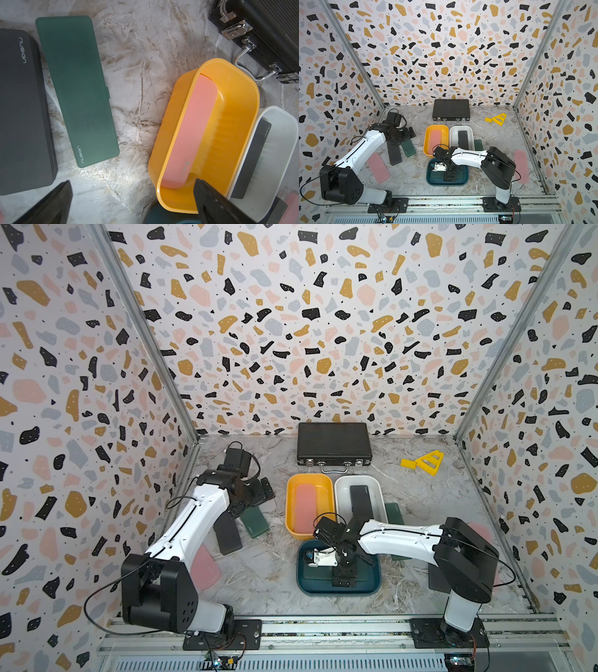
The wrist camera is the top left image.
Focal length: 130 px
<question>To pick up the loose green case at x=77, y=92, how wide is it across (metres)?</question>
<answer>Around 0.067 metres across.</answer>
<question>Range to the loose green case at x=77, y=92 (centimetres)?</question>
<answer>About 17.9 centimetres from the camera.</answer>
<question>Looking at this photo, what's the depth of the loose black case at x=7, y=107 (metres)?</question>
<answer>The depth is 0.156 metres.</answer>
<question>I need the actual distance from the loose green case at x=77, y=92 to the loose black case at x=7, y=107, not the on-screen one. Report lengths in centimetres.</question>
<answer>Around 8.3 centimetres.</answer>
